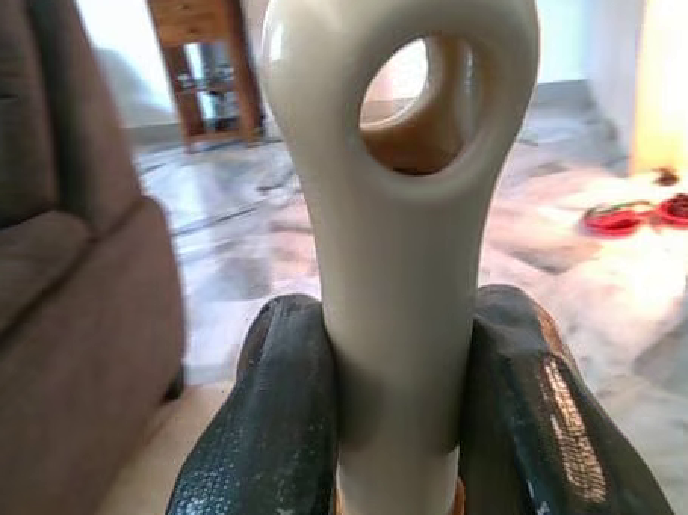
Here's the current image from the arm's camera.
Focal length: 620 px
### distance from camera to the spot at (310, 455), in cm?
About 6.1 cm.

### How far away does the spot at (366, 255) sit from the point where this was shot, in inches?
About 2.8 in.

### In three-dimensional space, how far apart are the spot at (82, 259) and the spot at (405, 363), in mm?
About 973 mm.

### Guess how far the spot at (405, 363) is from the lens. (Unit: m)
About 0.079 m.

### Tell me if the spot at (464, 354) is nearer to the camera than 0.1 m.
Yes.

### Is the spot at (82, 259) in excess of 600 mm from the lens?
Yes.

